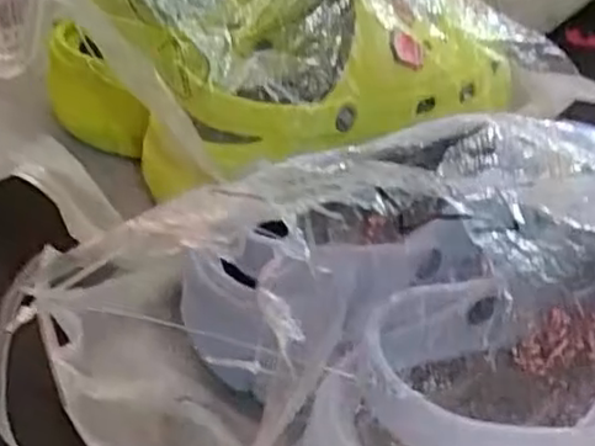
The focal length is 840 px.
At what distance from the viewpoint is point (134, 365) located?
37.8cm

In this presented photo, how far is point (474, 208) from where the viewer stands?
25.6 centimetres

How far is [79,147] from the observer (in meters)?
0.54

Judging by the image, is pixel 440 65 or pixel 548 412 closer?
pixel 548 412

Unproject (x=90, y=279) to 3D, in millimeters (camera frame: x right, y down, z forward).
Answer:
(-95, 26, 381)

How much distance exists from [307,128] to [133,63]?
94 mm

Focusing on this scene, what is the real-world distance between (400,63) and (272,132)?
99 mm

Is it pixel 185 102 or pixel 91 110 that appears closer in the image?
pixel 185 102

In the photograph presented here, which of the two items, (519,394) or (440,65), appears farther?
(440,65)

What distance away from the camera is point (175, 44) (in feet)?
1.36

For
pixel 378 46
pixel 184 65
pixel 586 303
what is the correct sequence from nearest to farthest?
pixel 586 303
pixel 184 65
pixel 378 46

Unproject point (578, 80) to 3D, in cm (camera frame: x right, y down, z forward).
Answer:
(18.2, -9.2, 54.5)

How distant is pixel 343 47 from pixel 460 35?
101 mm

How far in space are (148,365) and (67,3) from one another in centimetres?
18.1

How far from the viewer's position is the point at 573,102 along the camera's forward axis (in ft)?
1.80

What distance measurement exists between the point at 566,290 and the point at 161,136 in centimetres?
25.5

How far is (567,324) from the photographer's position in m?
0.26

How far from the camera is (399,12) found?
48.7 cm

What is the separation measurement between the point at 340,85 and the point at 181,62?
8.4cm

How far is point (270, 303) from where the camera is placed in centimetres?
21.0

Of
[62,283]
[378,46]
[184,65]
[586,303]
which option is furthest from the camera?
[378,46]

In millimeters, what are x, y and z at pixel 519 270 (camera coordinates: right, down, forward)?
(66, 14, 254)

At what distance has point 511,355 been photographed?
258 millimetres
